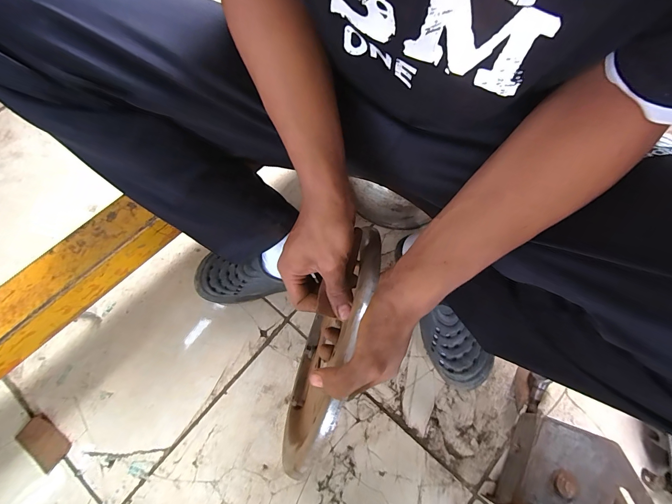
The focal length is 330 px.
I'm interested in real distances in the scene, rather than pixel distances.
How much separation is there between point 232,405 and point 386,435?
25.8 centimetres

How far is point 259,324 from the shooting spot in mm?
590

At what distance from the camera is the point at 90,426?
540 millimetres

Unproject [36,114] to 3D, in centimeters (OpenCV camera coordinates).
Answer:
(-31.2, -14.3, 34.2)

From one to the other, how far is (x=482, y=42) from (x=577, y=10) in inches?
2.21

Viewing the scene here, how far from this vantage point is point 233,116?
393mm

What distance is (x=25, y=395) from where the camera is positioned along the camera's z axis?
0.554m

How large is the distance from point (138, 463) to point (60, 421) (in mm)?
151

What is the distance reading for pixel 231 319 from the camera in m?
0.594

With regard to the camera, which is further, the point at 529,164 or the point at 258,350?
the point at 258,350

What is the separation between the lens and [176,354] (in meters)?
0.573

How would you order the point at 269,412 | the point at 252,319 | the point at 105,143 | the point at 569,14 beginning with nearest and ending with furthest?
1. the point at 569,14
2. the point at 105,143
3. the point at 269,412
4. the point at 252,319

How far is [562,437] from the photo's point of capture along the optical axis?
46.6 centimetres

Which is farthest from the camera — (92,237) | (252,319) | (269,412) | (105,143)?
(252,319)

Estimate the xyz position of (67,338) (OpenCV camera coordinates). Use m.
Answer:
(-0.477, 0.154, 0.585)

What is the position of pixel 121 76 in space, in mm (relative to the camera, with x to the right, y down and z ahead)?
(-209, -172, 320)

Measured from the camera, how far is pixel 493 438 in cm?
52.0

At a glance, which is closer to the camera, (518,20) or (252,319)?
(518,20)

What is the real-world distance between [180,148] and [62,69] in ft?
0.375

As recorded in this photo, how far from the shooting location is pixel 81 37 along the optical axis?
0.983ft

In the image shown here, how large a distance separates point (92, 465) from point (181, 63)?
607 millimetres

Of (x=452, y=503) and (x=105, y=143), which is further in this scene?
(x=452, y=503)

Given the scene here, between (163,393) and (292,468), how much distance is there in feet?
1.121
